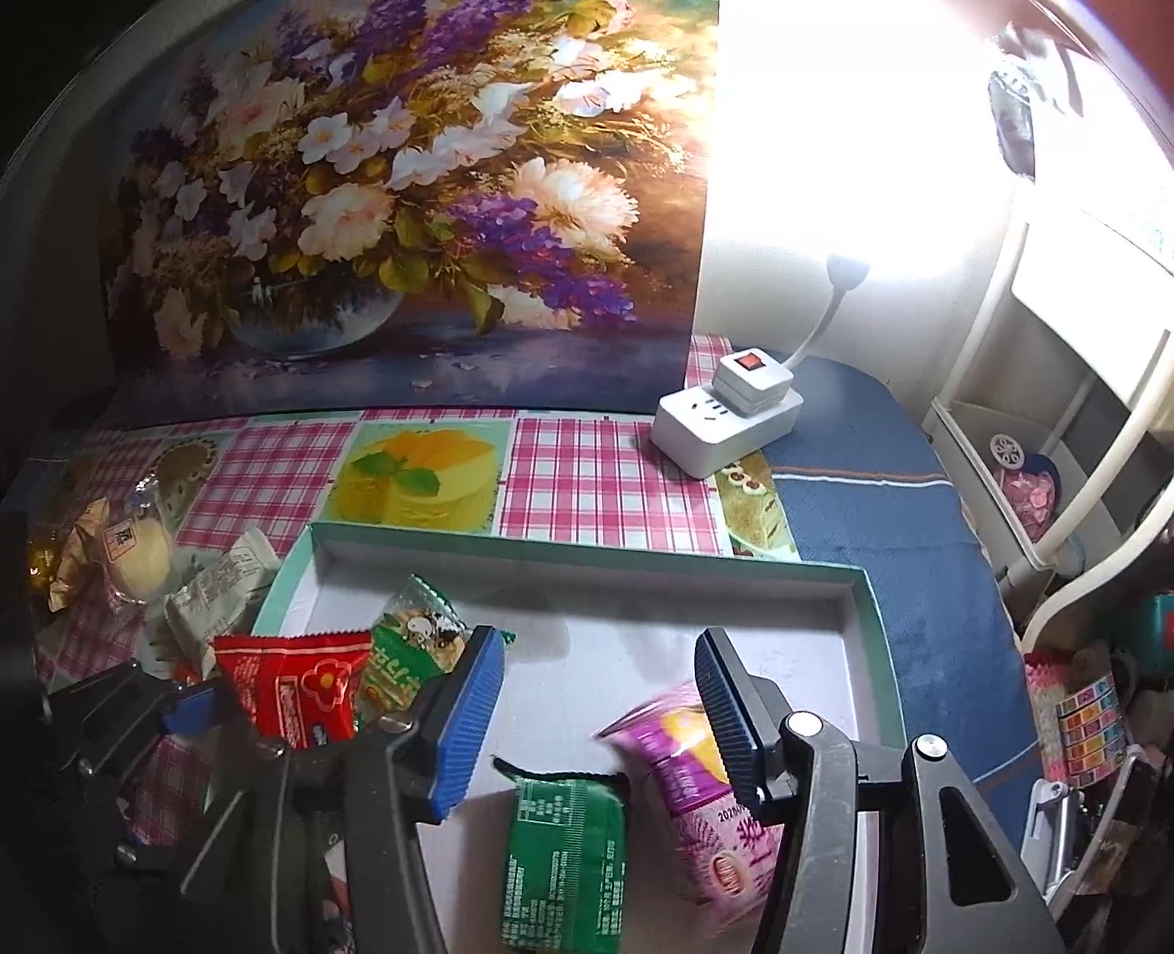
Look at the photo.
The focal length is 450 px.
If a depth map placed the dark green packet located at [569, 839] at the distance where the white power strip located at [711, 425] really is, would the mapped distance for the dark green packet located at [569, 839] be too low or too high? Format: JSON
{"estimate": "too high"}
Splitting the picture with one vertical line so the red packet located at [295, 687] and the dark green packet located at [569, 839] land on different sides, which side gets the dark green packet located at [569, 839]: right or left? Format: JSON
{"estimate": "right"}
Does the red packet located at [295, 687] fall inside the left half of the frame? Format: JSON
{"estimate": "yes"}
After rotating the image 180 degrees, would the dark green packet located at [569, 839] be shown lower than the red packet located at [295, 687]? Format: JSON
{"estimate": "no"}
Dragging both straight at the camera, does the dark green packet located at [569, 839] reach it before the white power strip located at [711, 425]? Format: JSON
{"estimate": "yes"}
